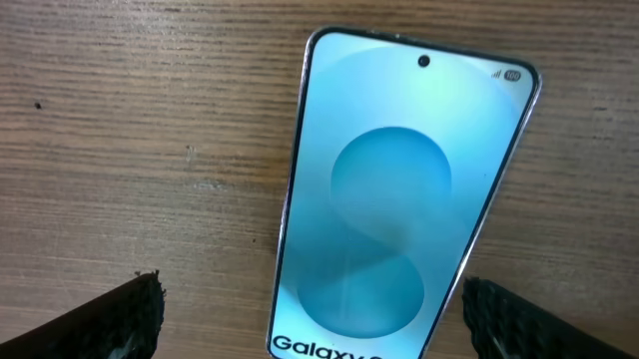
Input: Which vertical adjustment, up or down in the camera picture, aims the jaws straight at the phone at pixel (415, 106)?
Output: Up.
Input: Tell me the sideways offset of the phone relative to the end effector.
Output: 1.2 in to the right.
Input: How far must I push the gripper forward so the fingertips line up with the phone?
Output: 1.2 in.
